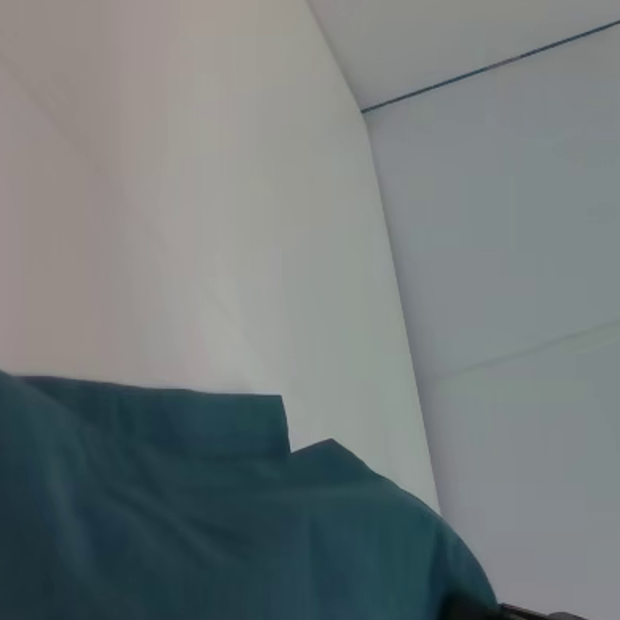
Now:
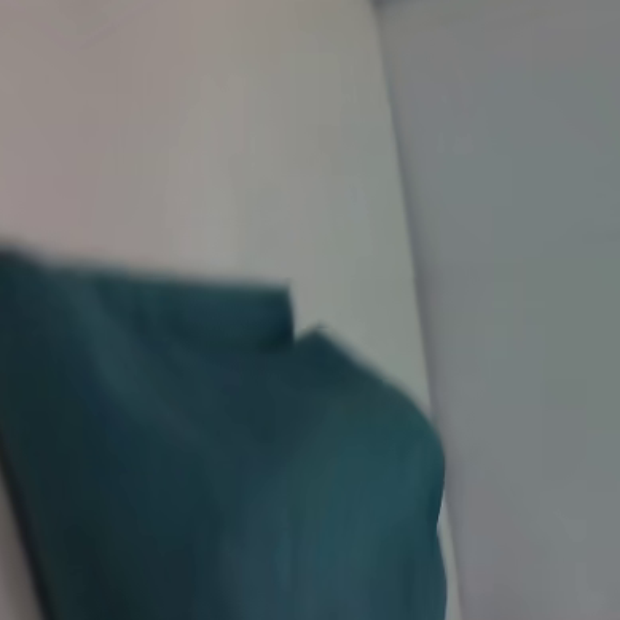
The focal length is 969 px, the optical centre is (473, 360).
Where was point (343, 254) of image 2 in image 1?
[343, 370]
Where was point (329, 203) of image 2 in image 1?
[327, 323]
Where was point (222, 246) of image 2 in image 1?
[227, 384]
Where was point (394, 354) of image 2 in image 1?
[400, 461]
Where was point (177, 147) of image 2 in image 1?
[180, 297]
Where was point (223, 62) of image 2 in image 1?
[219, 208]
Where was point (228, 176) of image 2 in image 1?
[229, 315]
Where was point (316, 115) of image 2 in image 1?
[310, 241]
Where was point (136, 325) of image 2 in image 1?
[150, 476]
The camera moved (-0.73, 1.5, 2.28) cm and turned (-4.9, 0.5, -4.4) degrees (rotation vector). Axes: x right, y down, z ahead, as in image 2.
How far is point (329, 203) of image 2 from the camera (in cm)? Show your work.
In image 1: (327, 323)
Lens distortion: small
Corrected for the turn = (327, 323) rotated by (4.9, -0.5, 4.4) degrees = (324, 228)
Shift in y = 228 - 203 = 25 px
Pixels from centre = 228 - 360 = -132 px
Depth = (focal length × move down - pixels from centre × move ahead) / shift = (969 × 1.5 - (-132) × 2.28) / 25 = (1453.5 - (-300.96)) / 25 = 1754.46 / 25 = 70.2 cm
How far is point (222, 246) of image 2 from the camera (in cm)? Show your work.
In image 1: (227, 384)
Lens distortion: small
Corrected for the turn = (227, 384) rotated by (4.9, -0.5, 4.4) degrees = (219, 282)
Shift in y = 282 - 246 = 36 px
Pixels from centre = 282 - 360 = -78 px
Depth = (focal length × move down - pixels from centre × move ahead) / shift = (969 × 1.5 - (-78) × 2.28) / 36 = (1453.5 - (-177.84)) / 36 = 1631.34 / 36 = 45.3 cm
